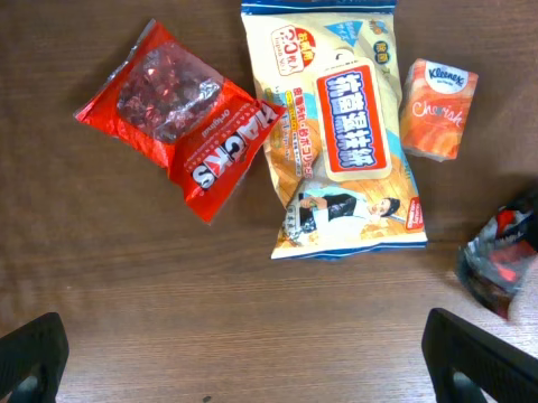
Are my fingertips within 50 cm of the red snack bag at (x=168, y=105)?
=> Yep.
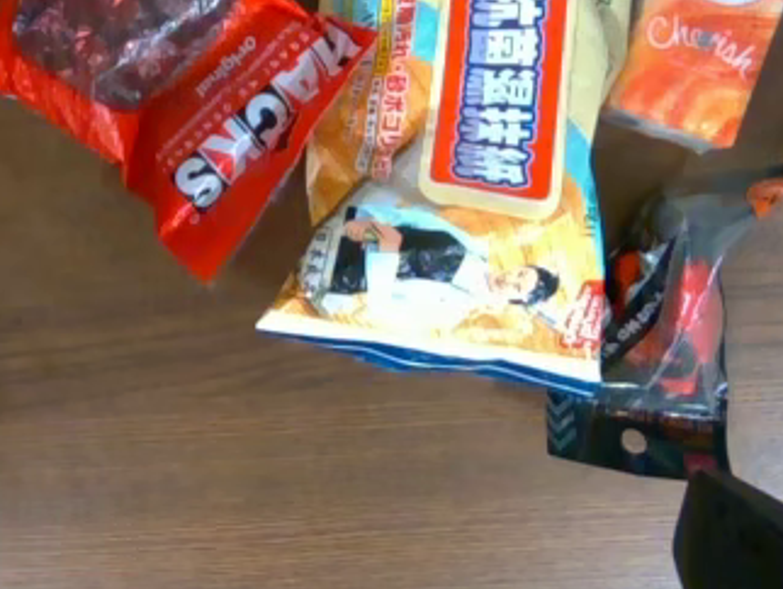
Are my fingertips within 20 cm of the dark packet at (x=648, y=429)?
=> Nope.
